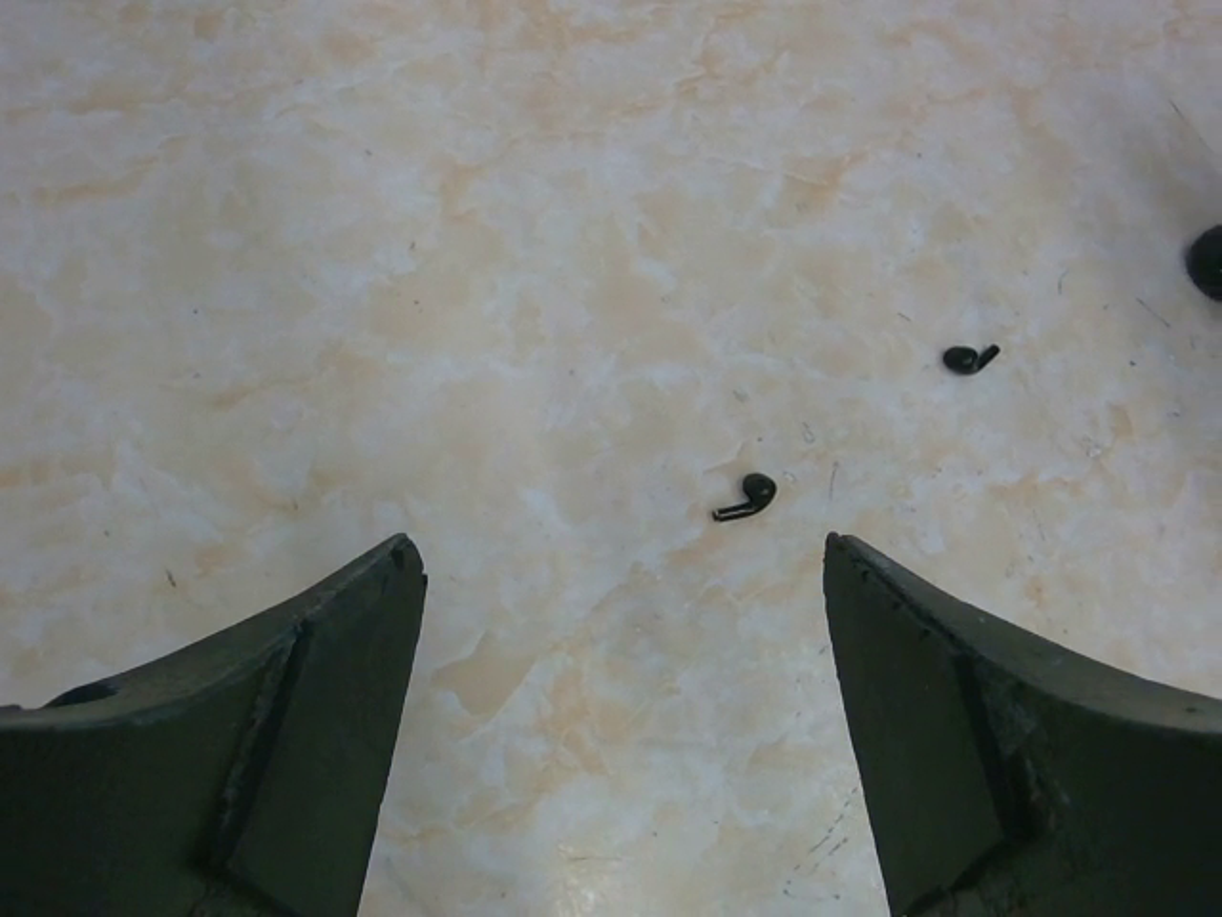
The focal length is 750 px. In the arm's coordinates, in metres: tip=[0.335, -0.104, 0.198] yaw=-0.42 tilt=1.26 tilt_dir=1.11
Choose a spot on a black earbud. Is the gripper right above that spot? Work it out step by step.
Black earbud: pixel (757, 486)
Spot straight below the gripper: (581, 665)
Error right in the picture ~ 0.079 m
Error up in the picture ~ 0.080 m
Picture right, in the arm's axes = (cos(yaw), sin(yaw)) = (cos(-0.42), sin(-0.42)) = (0.913, -0.408)
Picture up, in the arm's axes = (-sin(yaw), cos(yaw)) = (0.408, 0.913)
Move = error right * picture right + error up * picture up = 0.079 * (0.913, -0.408) + 0.080 * (0.408, 0.913) = (0.105, 0.041) m
Goal = tip + move = (0.335, -0.104) + (0.105, 0.041) = (0.440, -0.063) m
Length of the move = sqrt(0.105**2 + 0.041**2) = 0.113 m
Lined up (within 0.02 m)? 0.113 >= 0.02, so no
